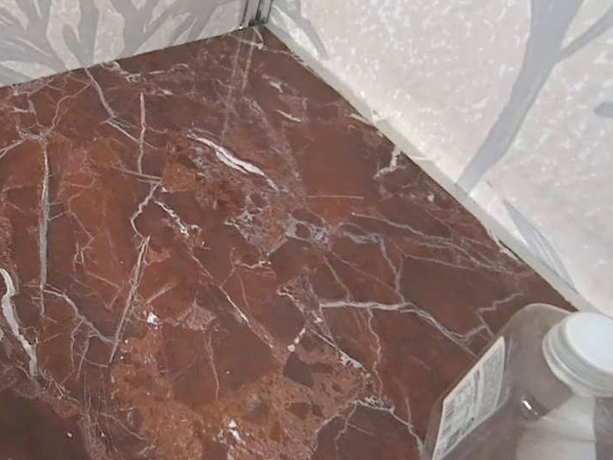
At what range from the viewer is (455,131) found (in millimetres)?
739

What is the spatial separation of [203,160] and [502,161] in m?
0.305

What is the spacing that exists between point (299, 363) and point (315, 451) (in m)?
0.071

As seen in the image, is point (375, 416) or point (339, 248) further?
point (339, 248)

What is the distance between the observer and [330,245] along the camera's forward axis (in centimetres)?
61.5

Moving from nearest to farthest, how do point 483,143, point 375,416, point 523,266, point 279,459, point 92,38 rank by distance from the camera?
1. point 279,459
2. point 375,416
3. point 523,266
4. point 483,143
5. point 92,38

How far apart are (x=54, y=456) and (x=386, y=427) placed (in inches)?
10.24

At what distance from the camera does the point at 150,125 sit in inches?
26.28

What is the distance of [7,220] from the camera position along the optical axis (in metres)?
0.521

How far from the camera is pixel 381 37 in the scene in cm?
77.4

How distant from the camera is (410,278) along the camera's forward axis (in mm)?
616

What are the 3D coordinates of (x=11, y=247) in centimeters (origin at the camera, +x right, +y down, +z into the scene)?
(-27.5, 1.6, 50.0)

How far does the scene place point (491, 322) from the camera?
1.989 ft

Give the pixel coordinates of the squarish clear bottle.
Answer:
(527, 428)

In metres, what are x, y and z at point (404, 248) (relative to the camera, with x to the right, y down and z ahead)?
(0.086, 0.017, 0.639)

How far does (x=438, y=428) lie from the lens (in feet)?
1.614

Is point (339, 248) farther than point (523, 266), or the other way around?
point (523, 266)

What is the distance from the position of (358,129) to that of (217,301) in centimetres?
31.1
